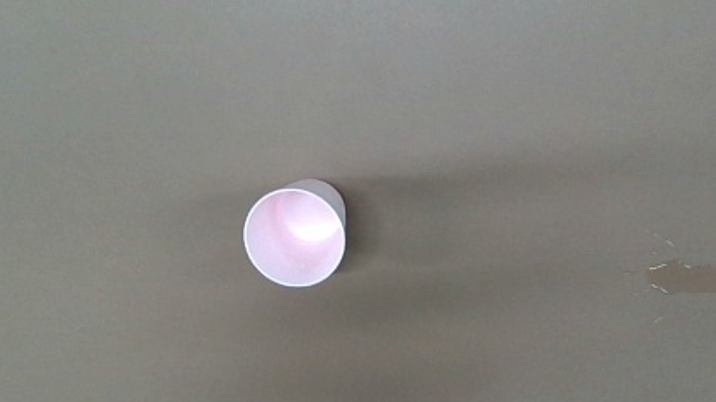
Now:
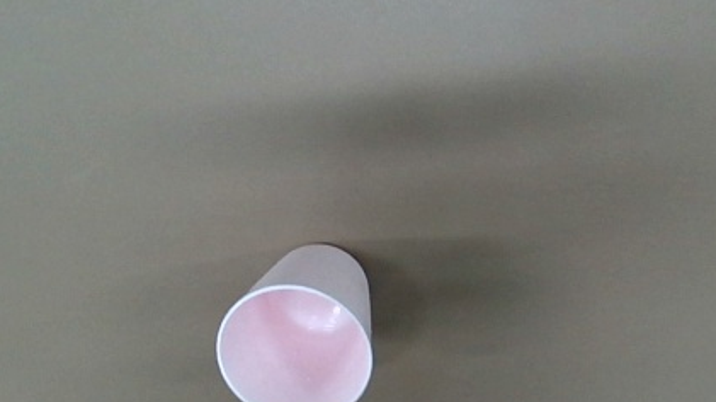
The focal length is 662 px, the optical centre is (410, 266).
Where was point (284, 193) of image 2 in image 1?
[290, 144]
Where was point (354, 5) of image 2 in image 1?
[340, 19]
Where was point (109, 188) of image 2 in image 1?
[172, 138]
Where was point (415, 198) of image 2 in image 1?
[379, 149]
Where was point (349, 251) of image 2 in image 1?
[334, 185]
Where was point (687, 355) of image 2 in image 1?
[569, 266]
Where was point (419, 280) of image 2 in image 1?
[381, 207]
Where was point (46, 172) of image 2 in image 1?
[130, 127]
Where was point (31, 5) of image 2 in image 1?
[130, 15]
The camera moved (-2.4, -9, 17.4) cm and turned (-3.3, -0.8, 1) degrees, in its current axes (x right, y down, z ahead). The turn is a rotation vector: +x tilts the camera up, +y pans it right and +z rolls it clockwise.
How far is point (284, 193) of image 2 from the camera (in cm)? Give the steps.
Same point in image 1: (290, 144)
Lens distortion: small
Without the rotation = (290, 144) rotated by (3.3, 0.8, -1) degrees = (296, 107)
Parallax in y = 107 - 193 = -86 px
Pixels from centre = 107 - 266 = -159 px
Depth = (focal length × move down - pixels from centre × move ahead) / parallax = (662 × (-9) - (-159) × 17.4) / (-86) = (-5958 - (-2766.6)) / (-86) = -3191.4 / (-86) = 37.1 cm
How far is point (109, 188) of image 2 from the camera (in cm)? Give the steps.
Same point in image 1: (172, 138)
Lens distortion: small
Without the rotation = (172, 138) rotated by (3.3, 0.8, -1) degrees = (177, 103)
Parallax in y = 103 - 188 = -85 px
Pixels from centre = 103 - 266 = -163 px
Depth = (focal length × move down - pixels from centre × move ahead) / parallax = (662 × (-9) - (-163) × 17.4) / (-85) = (-5958 - (-2836.2)) / (-85) = -3121.8 / (-85) = 36.7 cm
